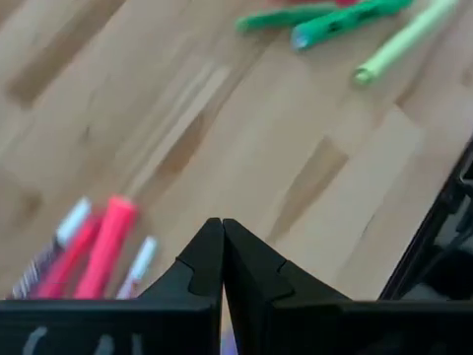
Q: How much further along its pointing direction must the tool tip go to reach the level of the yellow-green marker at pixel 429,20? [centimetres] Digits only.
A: 21.0
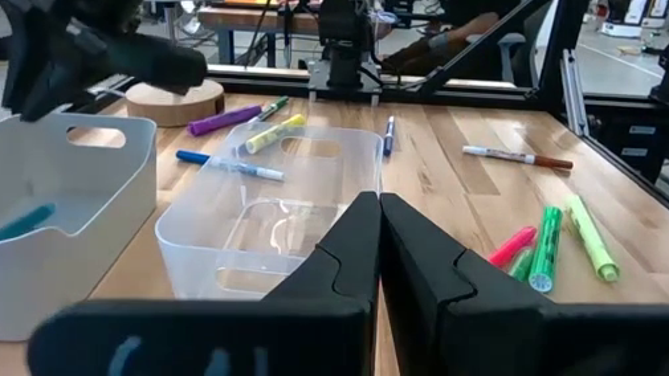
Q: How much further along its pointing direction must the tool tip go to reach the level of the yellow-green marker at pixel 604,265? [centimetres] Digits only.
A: 19.7
